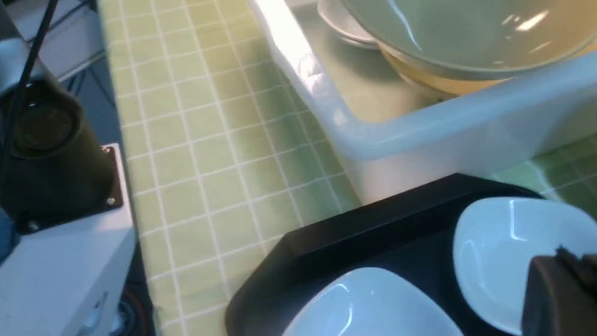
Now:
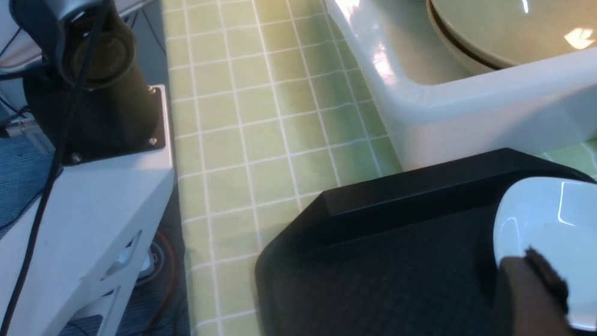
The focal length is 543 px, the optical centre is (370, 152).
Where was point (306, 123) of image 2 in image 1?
[264, 168]
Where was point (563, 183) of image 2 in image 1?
[512, 201]
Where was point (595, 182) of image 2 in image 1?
[543, 197]
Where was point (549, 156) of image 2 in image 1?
[498, 177]
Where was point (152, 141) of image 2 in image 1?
[110, 201]
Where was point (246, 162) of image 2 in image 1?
[207, 213]
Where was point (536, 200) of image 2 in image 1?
[489, 220]
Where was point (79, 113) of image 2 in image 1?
[33, 182]
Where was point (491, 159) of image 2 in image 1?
[444, 185]
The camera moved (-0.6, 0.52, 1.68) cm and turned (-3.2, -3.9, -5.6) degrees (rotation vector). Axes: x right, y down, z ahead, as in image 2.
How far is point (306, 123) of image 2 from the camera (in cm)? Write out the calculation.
In image 1: (264, 168)
Lens distortion: small
Without the rotation = (264, 168) rotated by (3.2, 3.9, 5.6) degrees = (302, 129)
Parallax in y = 129 - 123 = 6 px, too small to triangulate
Depth ≈ 56.0 cm
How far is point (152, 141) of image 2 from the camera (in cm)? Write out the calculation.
In image 1: (110, 201)
Lens distortion: small
Without the rotation = (110, 201) rotated by (3.2, 3.9, 5.6) degrees = (153, 147)
Parallax in y = 147 - 141 = 6 px, too small to triangulate
Depth ≈ 54.7 cm
